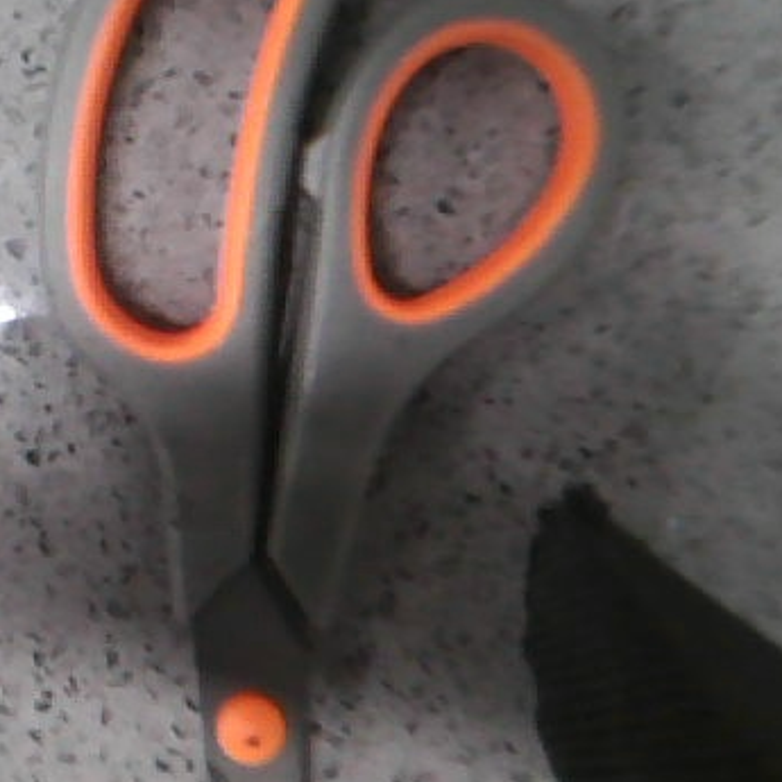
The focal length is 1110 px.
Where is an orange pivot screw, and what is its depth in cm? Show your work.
Location: (250, 728)
Edges: (251, 690), (251, 765)
Apparent size = 765 - 690 = 75 px
True size: about 1.1 cm
Depth = focal length * true size / apparent size = 1110 * 1.1 / 75 = 16.3 cm
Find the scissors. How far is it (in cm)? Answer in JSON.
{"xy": [205, 436], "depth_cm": 15.9}
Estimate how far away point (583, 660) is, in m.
0.101
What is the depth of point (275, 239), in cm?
15.5
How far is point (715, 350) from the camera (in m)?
0.169
